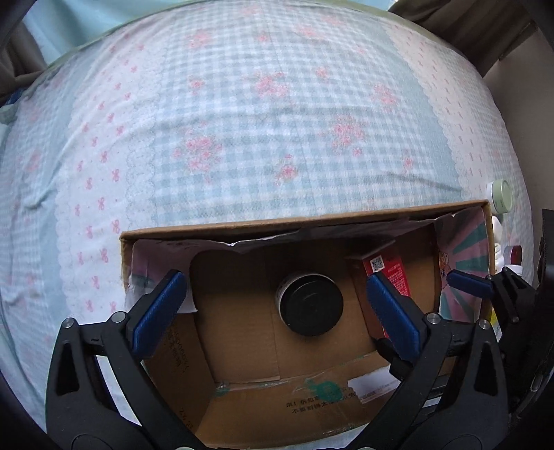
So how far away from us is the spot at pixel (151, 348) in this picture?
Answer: 6.3 centimetres.
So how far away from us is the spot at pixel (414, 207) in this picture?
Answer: 12.0 centimetres.
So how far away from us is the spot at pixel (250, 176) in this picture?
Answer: 21.2 centimetres.
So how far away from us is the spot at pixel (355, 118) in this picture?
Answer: 23.7 centimetres.
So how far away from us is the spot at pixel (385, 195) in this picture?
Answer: 22.7 centimetres.
